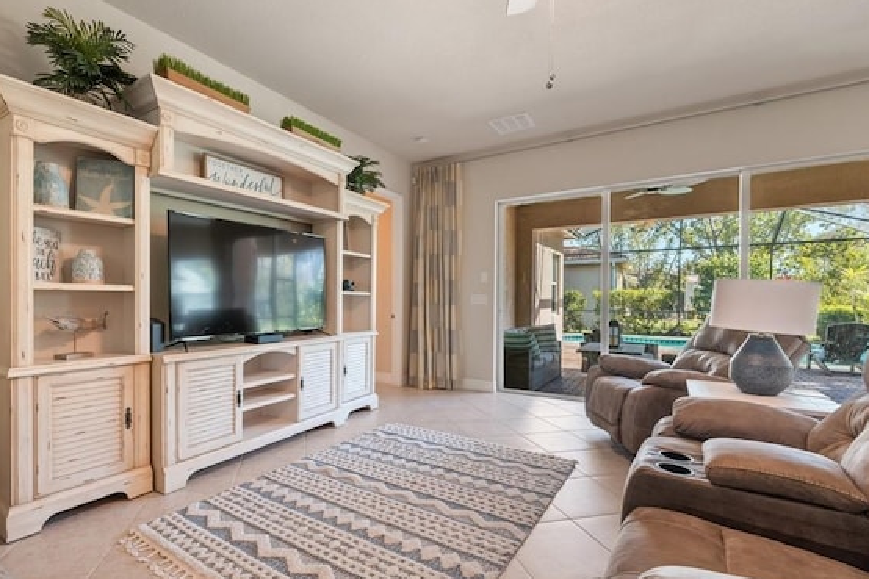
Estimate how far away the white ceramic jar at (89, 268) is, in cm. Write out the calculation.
Edges: (87, 248), (87, 283)
Real size ~ 18.0 cm
Size in pixels = 283 - 248 = 35 px
Focal length ~ 400 px
Distance from the camera = focal length * real size / size in pixels = 400 * 18.0 / 35 = 205.7 cm
